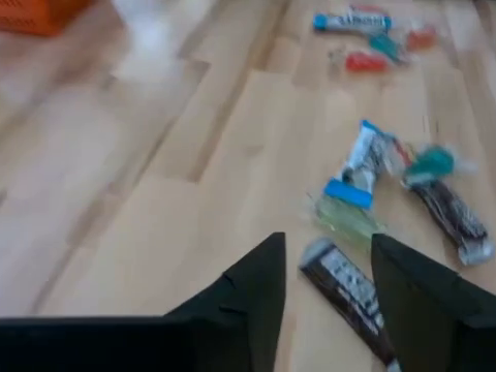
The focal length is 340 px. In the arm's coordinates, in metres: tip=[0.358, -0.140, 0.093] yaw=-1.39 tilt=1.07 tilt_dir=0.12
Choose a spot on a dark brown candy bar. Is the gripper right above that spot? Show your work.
Dark brown candy bar: at (452, 212)
Spot straight below the gripper: (299, 340)
Error right in the picture ≈ 0.104 m
Error up in the picture ≈ 0.082 m
Picture right, in the arm's axes = (cos(yaw), sin(yaw)) = (cos(-1.39), sin(-1.39)) = (0.180, -0.984)
Picture up, in the arm's axes = (-sin(yaw), cos(yaw)) = (0.984, 0.180)
Move = error right × picture right + error up × picture up = 0.104 × (0.180, -0.984) + 0.082 × (0.984, 0.180) = (0.099, -0.088) m
New position = tip + move = (0.358, -0.140) + (0.099, -0.088) = (0.457, -0.228) m
Distance to move = √(0.099² + (-0.088)²) = 0.132 m
Lined up (within 0.02 m)? 0.132 ≥ 0.02, so no
